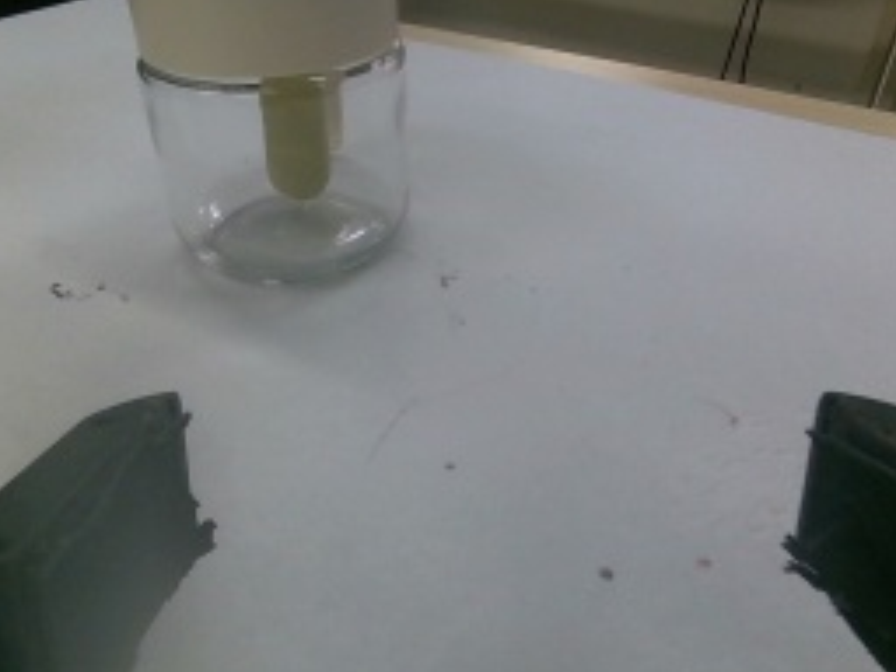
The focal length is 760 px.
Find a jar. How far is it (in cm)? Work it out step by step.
Location: (274, 148)
Opposite edges: (152, 124), (400, 117)
Size in the image = √((400 - 152)² + (124 - 117)²) = 248 px
Real size ≈ 7.6 cm
Depth = focal length × real size / size in the image = 760 × 7.6 / 248 = 23.3 cm
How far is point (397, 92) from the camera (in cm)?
24.3
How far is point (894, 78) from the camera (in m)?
1.26
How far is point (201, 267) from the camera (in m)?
0.27
